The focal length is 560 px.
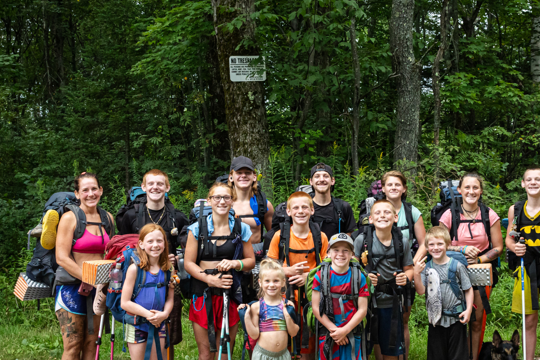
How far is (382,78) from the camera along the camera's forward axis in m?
10.4

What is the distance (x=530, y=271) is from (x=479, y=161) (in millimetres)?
5096

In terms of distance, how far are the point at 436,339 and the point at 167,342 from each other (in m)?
2.41

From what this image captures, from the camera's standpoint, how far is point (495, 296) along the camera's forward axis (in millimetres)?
8097

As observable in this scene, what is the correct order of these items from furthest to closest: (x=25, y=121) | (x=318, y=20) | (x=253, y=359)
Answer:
(x=25, y=121) → (x=318, y=20) → (x=253, y=359)

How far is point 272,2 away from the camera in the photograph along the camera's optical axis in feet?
33.8

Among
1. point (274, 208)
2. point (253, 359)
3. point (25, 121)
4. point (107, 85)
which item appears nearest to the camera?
point (253, 359)

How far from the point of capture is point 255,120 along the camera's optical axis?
8.25m

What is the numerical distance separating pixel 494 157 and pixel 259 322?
24.7 feet

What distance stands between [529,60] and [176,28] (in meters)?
10.7

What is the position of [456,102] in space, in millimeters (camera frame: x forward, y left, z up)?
(10417, -3475, 1437)

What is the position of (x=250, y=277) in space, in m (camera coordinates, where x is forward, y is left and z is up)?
(5.12, 0.18, -0.89)

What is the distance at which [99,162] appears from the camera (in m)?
12.2

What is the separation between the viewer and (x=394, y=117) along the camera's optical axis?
35.9ft

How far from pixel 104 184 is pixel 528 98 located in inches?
348

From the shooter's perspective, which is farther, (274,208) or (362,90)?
(362,90)

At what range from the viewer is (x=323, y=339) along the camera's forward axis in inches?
181

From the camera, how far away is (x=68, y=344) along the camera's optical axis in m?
4.88

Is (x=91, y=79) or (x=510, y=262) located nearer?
(x=510, y=262)

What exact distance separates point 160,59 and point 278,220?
581 cm

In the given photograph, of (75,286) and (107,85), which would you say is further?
(107,85)

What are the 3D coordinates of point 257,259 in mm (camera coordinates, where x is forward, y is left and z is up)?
(5289, 119, -748)

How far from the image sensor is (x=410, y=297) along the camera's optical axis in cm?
524
